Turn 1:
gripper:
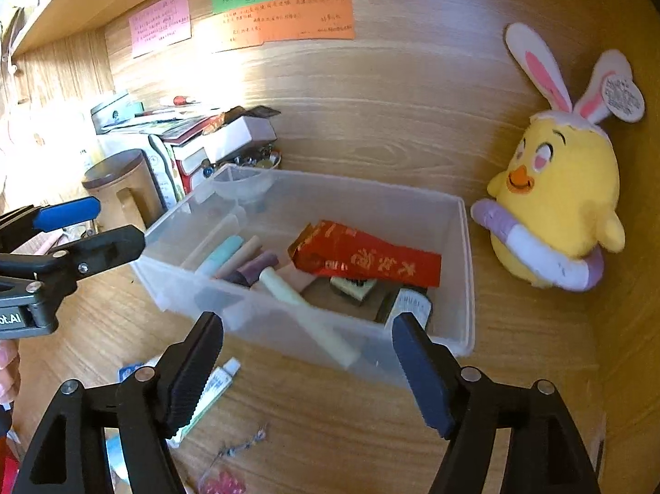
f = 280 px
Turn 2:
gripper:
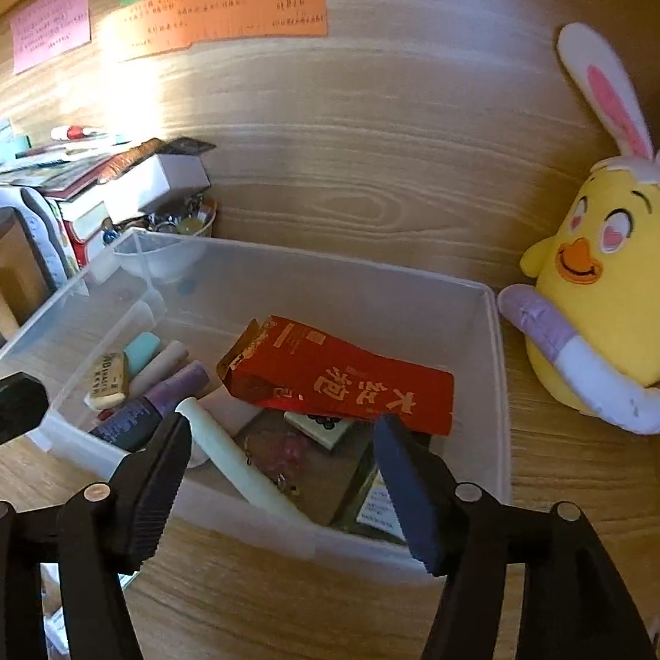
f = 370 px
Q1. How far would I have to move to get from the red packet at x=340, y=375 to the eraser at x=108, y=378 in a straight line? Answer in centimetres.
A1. About 14.2 cm.

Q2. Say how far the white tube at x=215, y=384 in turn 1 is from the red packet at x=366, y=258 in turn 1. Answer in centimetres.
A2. About 16.0 cm.

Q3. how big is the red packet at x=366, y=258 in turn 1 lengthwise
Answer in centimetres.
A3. About 13.6 cm.

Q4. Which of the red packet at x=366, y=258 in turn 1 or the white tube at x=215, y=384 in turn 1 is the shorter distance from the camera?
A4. The white tube.

